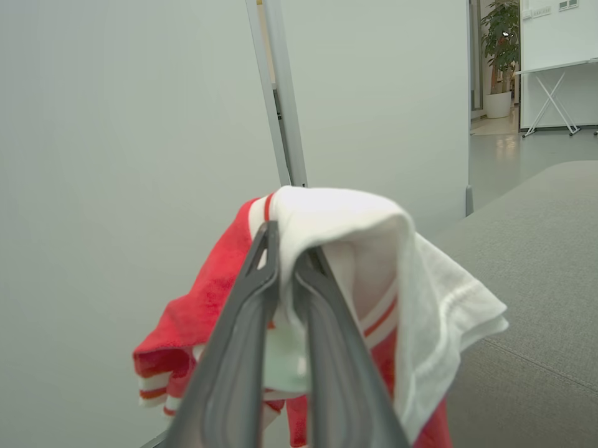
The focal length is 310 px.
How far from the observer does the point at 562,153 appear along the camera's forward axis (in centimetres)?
261.1

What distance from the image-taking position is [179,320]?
0.319 ft

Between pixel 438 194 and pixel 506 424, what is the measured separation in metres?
0.944

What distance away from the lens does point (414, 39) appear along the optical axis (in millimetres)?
972

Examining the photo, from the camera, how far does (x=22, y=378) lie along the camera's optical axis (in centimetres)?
46.3

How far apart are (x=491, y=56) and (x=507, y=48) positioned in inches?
7.45

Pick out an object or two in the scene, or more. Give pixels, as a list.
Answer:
- garment (351, 249)

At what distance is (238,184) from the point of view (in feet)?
2.197

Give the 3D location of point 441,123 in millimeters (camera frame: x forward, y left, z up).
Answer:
(1161, -529, 375)

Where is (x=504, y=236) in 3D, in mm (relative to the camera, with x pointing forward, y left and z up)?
(635, -411, -24)

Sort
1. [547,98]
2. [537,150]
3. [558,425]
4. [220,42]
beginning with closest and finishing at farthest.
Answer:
1. [558,425]
2. [220,42]
3. [537,150]
4. [547,98]

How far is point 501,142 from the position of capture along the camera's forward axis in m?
3.276

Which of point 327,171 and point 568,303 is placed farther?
point 327,171

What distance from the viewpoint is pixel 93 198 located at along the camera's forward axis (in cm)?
49.3

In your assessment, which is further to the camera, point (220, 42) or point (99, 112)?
point (220, 42)

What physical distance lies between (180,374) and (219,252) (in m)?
0.045

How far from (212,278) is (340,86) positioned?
0.819 meters

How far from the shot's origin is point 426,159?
113.7 centimetres
